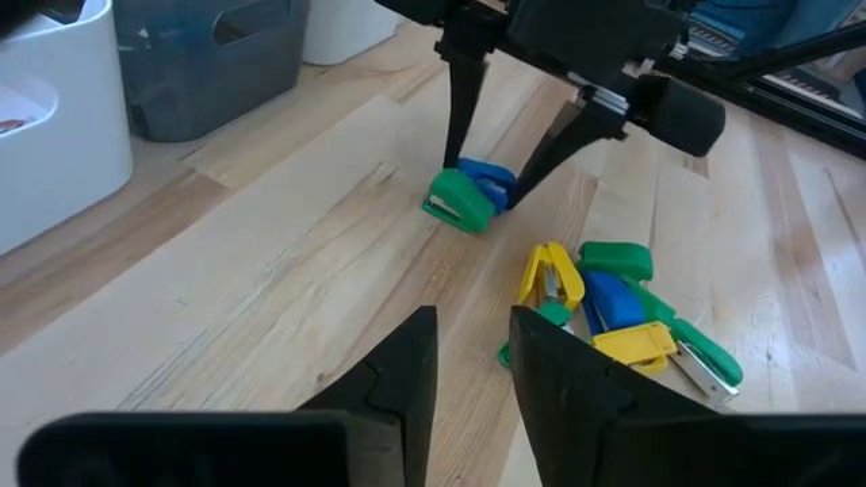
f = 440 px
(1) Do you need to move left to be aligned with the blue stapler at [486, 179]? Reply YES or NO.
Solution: NO
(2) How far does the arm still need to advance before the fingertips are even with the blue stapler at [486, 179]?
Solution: 6.5 in forward.
